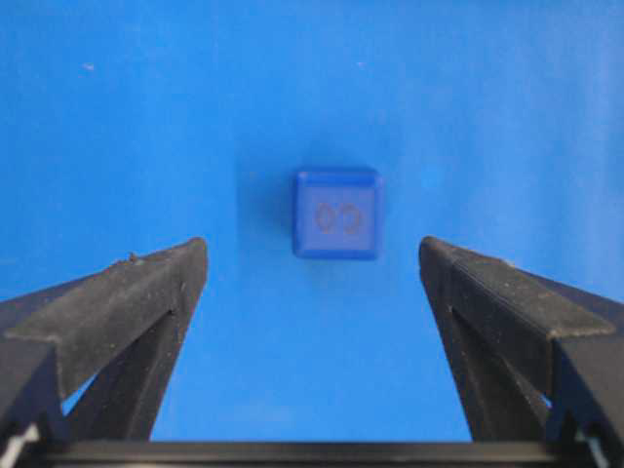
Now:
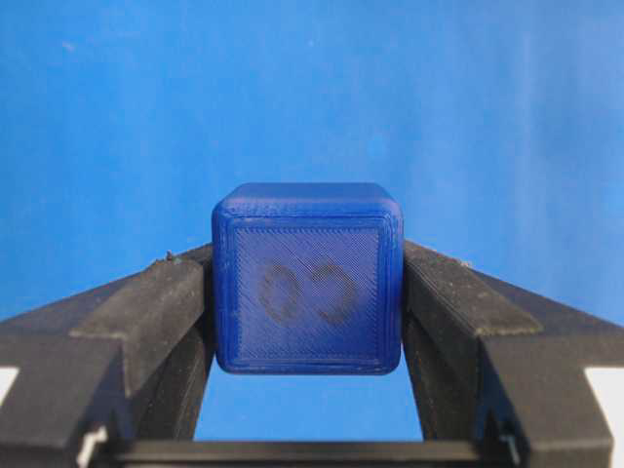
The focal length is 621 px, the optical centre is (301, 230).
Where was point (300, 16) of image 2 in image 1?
[349, 28]
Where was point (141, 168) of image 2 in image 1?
[172, 199]
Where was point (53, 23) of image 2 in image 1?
[71, 39]
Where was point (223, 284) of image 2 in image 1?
moved
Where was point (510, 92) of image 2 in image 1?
[583, 115]
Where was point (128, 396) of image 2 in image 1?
on the gripper
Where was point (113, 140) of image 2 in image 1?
[141, 170]
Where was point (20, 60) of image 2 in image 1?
[37, 81]
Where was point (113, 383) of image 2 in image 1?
on the gripper
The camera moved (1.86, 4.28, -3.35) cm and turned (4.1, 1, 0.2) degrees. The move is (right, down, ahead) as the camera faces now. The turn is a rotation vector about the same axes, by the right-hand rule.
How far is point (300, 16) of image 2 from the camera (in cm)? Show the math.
Same point in image 1: (349, 28)
Lens distortion: small
With the camera's turn undone = (349, 28) rotated by (-4.1, -1, -0.2) degrees = (337, 76)
Shift in y = 76 - 16 = 60 px
Pixels from centre = 76 - 230 = -154 px
Depth = (focal length * move down - pixels from centre * move ahead) / shift = (621 * 4.28 - (-154) * (-3.35)) / 60 = (2657.88 - 515.9) / 60 = 2141.98 / 60 = 35.7 cm
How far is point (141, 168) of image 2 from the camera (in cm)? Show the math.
Same point in image 1: (172, 199)
Lens distortion: small
With the camera's turn undone = (172, 199) rotated by (-4.1, -1, -0.2) degrees = (161, 244)
Shift in y = 244 - 168 = 76 px
Pixels from centre = 244 - 230 = 14 px
Depth = (focal length * move down - pixels from centre * move ahead) / shift = (621 * 4.28 - 14 * (-3.35)) / 76 = (2657.88 - (-46.9)) / 76 = 2704.78 / 76 = 35.6 cm
